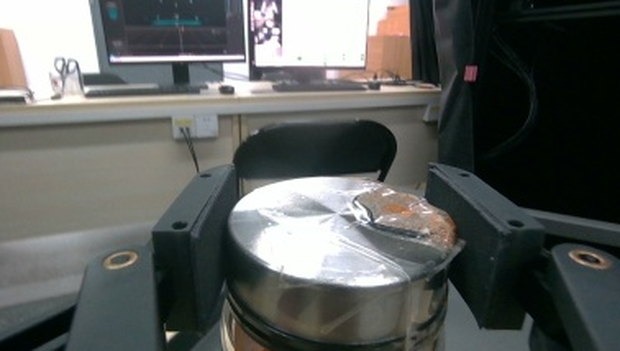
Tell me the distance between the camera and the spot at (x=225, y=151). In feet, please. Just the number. 4.8
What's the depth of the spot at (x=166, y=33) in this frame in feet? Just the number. 5.1
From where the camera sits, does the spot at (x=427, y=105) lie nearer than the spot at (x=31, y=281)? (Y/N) N
